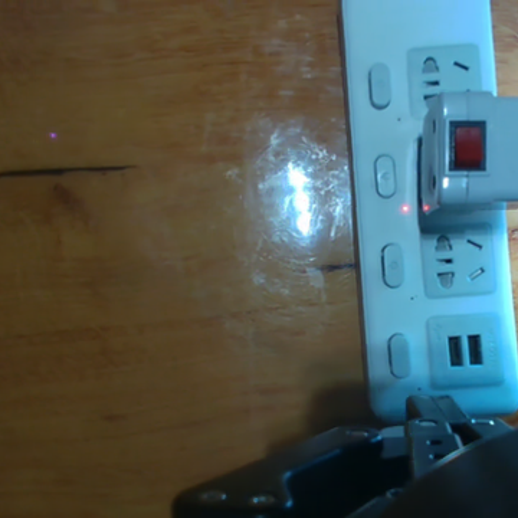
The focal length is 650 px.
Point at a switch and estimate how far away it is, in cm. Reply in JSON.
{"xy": [386, 177], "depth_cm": 30.6}
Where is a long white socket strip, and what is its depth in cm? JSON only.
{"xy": [417, 324], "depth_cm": 30.3}
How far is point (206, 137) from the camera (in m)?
0.338
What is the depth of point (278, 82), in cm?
33.9
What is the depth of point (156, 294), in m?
0.335
